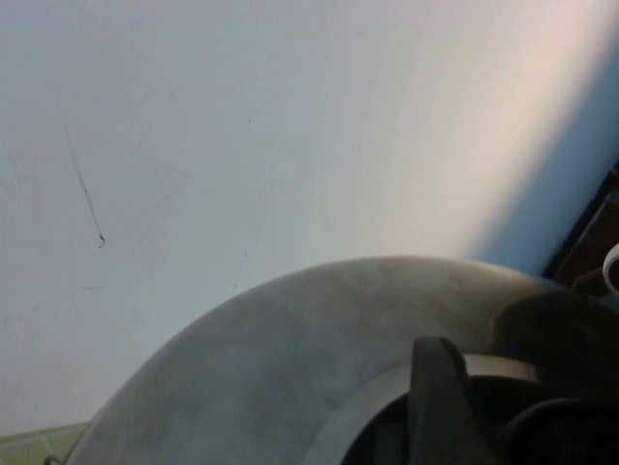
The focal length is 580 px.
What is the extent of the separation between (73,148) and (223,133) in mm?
134

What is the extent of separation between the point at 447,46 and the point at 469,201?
283 mm

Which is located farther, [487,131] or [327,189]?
[487,131]

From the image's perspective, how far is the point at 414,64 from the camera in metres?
0.642

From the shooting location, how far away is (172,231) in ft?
1.795

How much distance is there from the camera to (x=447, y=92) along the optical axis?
2.314 feet

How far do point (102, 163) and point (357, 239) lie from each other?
1.205ft

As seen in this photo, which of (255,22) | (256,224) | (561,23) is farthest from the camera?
(561,23)

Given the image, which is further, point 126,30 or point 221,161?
point 221,161

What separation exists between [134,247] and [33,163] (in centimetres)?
12.5

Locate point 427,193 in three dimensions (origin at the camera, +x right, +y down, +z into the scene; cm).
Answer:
(16.6, -6.4, 79.3)

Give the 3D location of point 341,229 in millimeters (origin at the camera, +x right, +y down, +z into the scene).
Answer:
(44, -14, 710)

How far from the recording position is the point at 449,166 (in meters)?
0.791

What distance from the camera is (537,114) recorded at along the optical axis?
872 mm

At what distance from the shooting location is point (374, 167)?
690 mm

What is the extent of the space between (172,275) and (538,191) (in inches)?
27.28

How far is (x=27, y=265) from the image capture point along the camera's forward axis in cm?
46.5

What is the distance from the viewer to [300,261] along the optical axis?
690 millimetres

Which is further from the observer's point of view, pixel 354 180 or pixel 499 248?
pixel 499 248

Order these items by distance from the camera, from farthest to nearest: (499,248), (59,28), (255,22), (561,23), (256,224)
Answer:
(499,248) → (561,23) → (256,224) → (255,22) → (59,28)

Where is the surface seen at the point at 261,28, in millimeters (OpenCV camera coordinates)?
(-37, -177, 492)

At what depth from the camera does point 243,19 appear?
475mm

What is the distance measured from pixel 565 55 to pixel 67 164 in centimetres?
70.4
